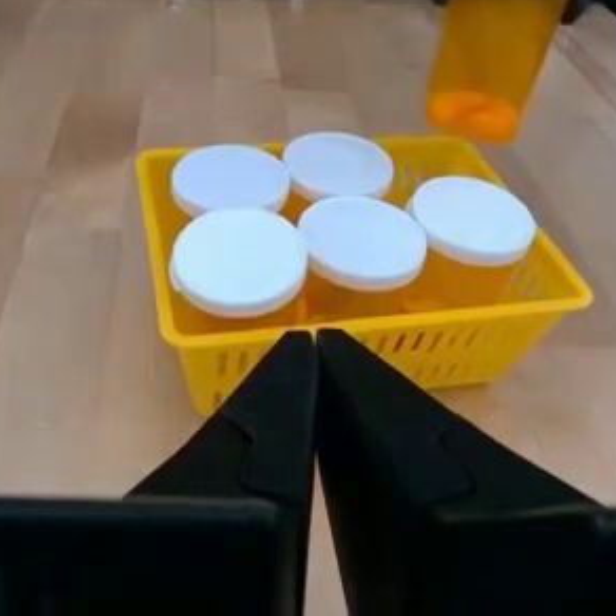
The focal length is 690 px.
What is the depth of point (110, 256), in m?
0.328
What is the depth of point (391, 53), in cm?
53.1
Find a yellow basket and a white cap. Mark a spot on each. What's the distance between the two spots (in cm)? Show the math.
Yellow basket: at (456, 349), depth ≈ 24.6 cm
White cap: at (479, 224), depth ≈ 24.8 cm
Offset across the image ≈ 4.6 cm
Depth offset = 24.8 - 24.6 = 0.2 cm
Distance = √(offset across the image² + depth offset²) = √(4.6² + 0.2²) = 4.6 cm
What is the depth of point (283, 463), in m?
0.065
